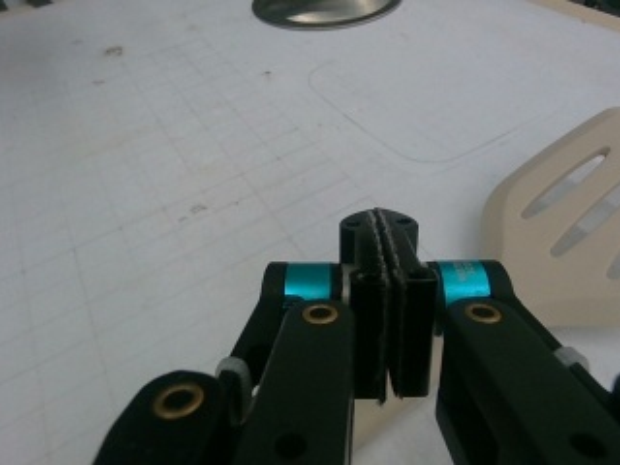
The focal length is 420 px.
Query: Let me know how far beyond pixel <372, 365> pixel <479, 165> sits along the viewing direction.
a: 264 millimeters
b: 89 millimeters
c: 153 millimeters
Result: c
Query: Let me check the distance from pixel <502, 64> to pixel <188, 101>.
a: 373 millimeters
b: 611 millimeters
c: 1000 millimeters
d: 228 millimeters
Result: d
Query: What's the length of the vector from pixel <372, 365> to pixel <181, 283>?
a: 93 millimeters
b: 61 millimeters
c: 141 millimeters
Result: c
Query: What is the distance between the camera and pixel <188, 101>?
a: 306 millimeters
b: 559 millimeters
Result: a
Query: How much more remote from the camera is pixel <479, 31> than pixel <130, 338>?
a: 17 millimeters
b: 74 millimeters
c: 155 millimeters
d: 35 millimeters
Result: c
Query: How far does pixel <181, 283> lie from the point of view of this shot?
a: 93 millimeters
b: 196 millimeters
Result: b
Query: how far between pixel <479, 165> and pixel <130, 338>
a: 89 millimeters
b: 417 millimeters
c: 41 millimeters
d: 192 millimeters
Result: d
